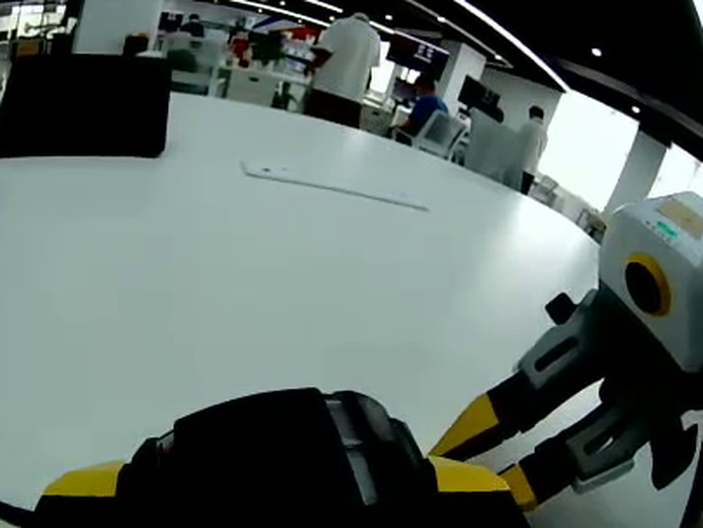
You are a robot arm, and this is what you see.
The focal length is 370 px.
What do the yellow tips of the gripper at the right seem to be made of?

They seem to be made of plastic or rubber.

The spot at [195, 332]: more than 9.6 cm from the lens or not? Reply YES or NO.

YES

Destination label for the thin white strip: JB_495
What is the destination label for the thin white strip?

The destination label is JB_495.

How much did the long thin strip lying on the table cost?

Can't tell from the photo.

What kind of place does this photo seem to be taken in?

It looks like an open office with desks, screens and several people in the background.

